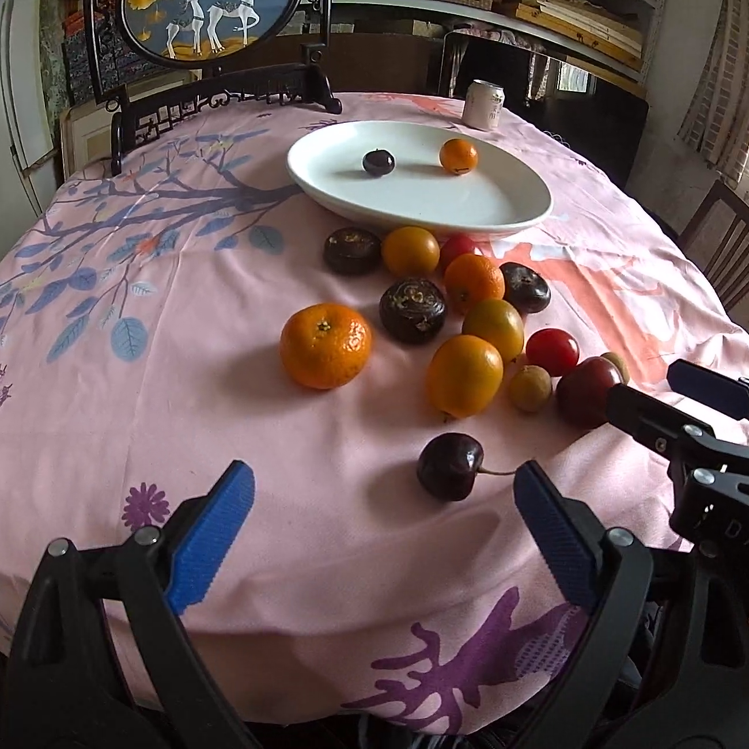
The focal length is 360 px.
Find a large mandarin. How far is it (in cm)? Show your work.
Pixel: (324, 344)
Opposite edges: (280, 337), (370, 354)
Size in pixels = √((370 − 280)² + (354 − 337)²) = 92 px
Actual size ≈ 4.4 cm
Distance from the camera = focal length × actual size / size in pixels = 360 × 4.4 / 92 = 17.2 cm
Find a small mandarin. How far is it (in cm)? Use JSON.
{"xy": [458, 155], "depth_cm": 31.1}
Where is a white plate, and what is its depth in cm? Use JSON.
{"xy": [498, 199], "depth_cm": 31.6}
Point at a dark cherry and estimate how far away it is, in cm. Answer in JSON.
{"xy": [377, 161], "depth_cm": 30.1}
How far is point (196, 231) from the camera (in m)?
0.253
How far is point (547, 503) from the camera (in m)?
0.087
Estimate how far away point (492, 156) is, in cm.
34.6
